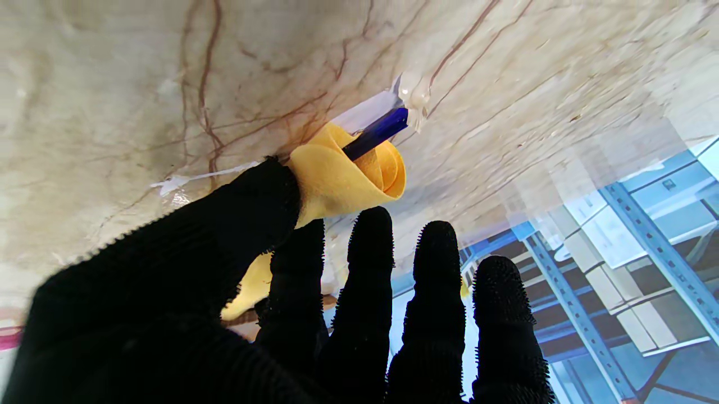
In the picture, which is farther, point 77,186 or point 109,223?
point 109,223

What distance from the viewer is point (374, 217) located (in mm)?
126

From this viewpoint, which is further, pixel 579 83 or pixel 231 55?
pixel 579 83

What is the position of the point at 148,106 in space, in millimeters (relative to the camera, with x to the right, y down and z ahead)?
(-46, -24, 70)

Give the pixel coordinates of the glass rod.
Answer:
[374, 133]

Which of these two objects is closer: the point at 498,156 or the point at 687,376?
the point at 498,156

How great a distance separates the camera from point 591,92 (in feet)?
0.429

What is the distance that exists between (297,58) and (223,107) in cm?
2.3

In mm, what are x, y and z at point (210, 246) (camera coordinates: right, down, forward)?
(-28, 7, 62)

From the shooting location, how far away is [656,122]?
0.642ft

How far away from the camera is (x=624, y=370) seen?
31.3cm

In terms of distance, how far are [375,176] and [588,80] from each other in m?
0.096

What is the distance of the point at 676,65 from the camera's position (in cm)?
13.2

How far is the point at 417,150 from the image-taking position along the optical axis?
0.129 metres

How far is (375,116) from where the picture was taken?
9.9 centimetres

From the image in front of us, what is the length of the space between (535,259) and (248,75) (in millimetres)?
421

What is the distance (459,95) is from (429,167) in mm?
50

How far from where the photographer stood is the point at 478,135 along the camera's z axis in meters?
0.134
